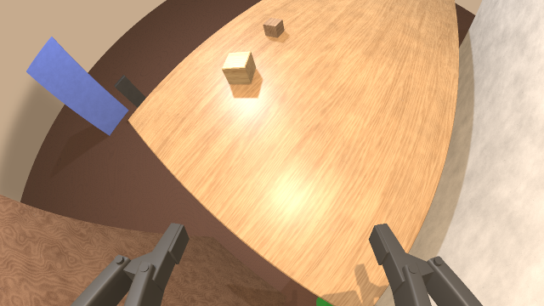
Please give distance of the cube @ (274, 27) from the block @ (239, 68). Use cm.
14.0cm.
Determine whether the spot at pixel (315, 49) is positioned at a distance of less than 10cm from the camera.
No.
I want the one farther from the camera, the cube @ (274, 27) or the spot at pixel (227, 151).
The cube @ (274, 27).
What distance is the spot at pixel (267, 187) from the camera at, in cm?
25.2cm.
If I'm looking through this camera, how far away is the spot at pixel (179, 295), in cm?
41.5cm.
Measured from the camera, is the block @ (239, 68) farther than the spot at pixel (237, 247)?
No.
